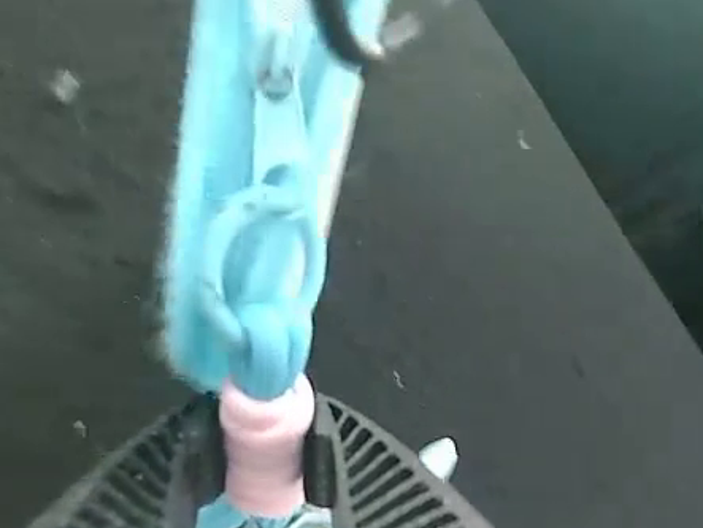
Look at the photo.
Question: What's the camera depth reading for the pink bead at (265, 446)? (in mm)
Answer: ~122 mm.

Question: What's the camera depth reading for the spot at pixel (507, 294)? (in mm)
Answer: ~397 mm.

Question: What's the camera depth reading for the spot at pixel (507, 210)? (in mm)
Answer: ~435 mm.

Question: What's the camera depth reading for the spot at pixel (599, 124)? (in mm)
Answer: ~829 mm.

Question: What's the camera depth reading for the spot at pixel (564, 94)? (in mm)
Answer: ~822 mm.

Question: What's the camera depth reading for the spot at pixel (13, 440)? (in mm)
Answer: ~229 mm.

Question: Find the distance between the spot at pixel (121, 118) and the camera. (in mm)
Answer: ~317 mm.

